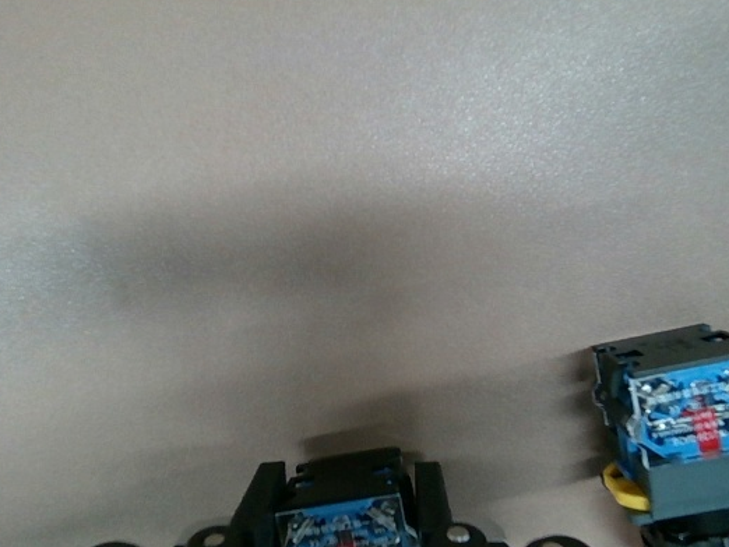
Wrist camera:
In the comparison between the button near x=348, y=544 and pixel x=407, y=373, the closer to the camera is the button near x=348, y=544.
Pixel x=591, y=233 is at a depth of 0.145 m.
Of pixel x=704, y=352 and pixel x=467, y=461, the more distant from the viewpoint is pixel x=467, y=461.
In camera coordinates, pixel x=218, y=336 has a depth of 0.158 m.
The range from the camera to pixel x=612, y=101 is 0.139 m.
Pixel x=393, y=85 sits 0.143 m from the camera.
